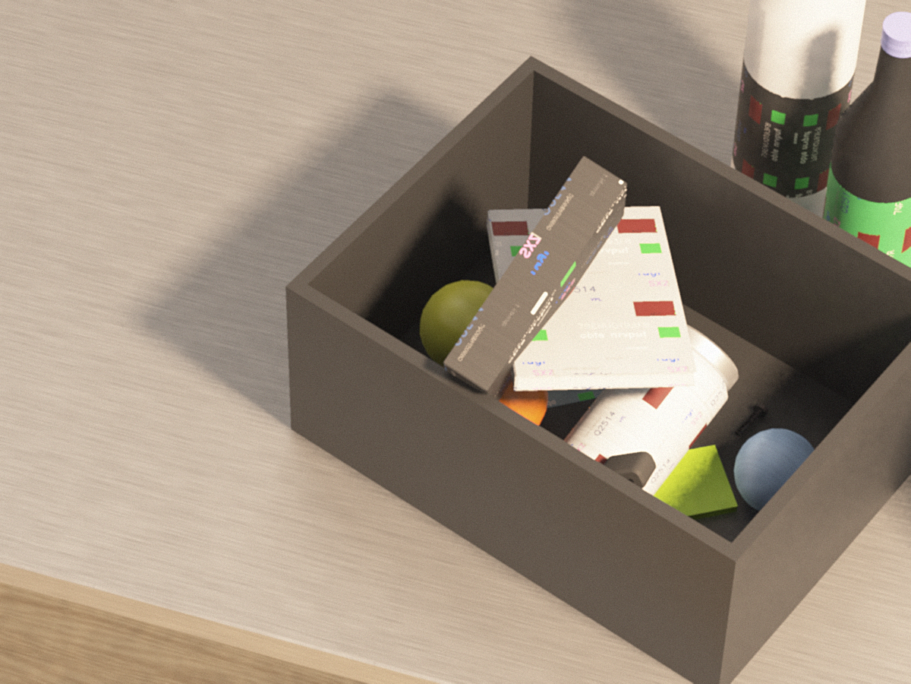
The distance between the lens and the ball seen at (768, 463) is 8.1 ft.
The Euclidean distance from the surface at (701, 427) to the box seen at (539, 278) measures 0.7 ft.
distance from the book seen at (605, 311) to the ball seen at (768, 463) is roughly 0.6 ft
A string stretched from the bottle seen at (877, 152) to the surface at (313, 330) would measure 1.5 ft.
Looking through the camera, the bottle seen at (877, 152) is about 8.2 ft away.
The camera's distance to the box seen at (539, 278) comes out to 7.8 ft.
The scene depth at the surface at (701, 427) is 8.2 ft.
